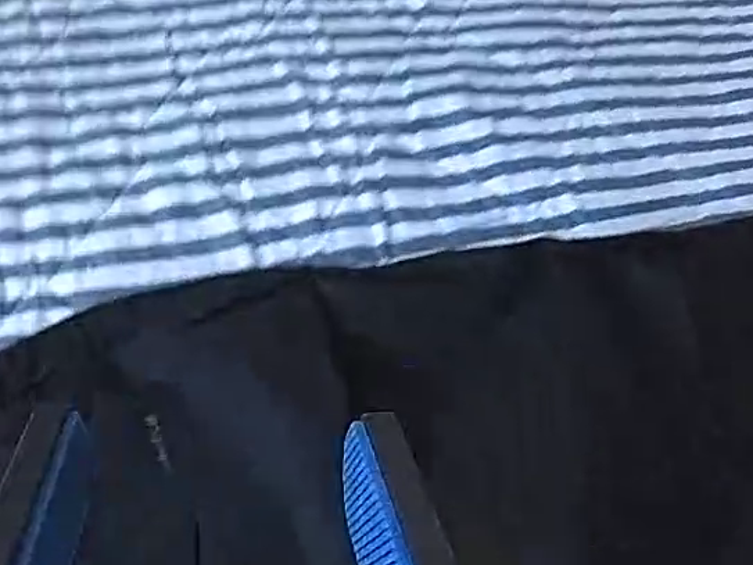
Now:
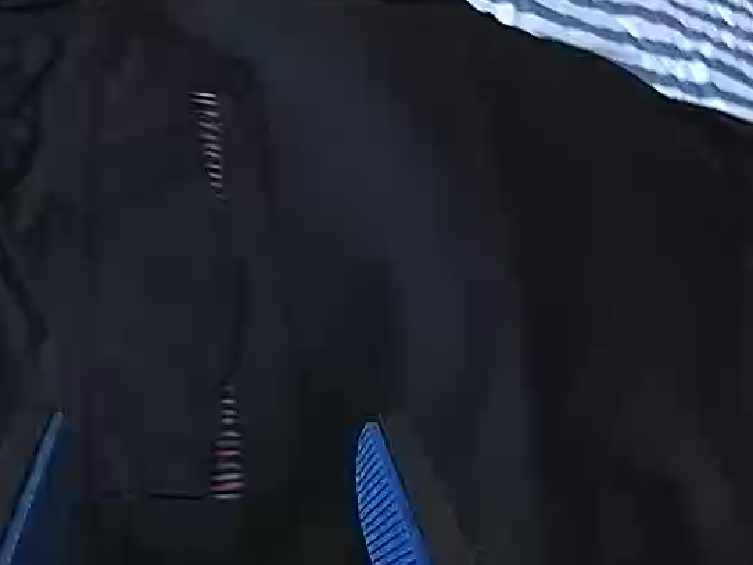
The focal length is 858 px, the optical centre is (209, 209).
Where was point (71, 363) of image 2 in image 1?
out of view
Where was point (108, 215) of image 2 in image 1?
[104, 516]
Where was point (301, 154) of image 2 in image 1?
[217, 439]
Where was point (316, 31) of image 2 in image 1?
[213, 345]
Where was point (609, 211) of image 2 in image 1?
[460, 395]
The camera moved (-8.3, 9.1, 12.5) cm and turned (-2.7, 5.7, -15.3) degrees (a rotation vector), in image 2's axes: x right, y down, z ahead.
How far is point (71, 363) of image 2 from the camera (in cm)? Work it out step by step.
Match in image 1: out of view, so can't triangulate
Depth by eye ≈ 19.5 cm
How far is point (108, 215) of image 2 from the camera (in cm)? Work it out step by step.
Match in image 1: (104, 516)
Lens distortion: too large to triangulate
Depth by eye ≈ 21.8 cm
